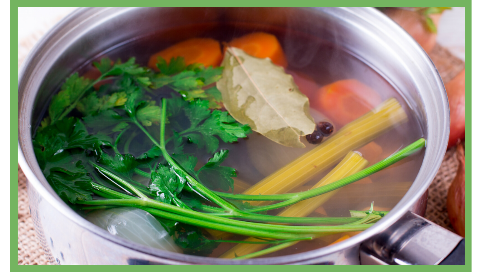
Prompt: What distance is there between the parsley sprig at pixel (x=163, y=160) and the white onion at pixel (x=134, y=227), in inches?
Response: Around 1.7 inches.

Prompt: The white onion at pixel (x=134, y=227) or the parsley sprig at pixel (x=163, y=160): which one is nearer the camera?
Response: The white onion.

